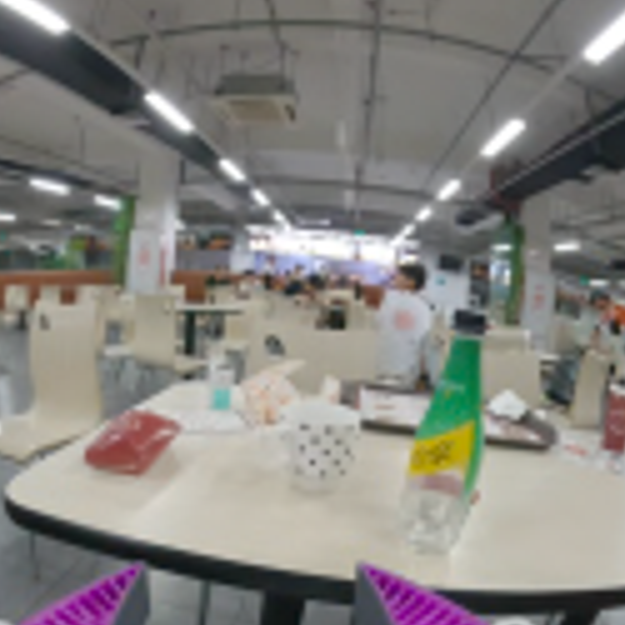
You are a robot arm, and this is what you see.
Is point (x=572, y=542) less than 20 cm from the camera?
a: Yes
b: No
b
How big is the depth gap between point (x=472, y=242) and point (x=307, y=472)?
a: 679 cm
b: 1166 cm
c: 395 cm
a
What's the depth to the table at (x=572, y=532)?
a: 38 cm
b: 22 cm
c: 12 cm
a
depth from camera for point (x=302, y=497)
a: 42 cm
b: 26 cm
a
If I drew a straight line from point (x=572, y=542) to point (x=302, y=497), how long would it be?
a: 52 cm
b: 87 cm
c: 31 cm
c
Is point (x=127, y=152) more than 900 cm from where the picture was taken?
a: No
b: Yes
a
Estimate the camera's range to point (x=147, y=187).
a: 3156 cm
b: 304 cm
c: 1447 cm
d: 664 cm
d
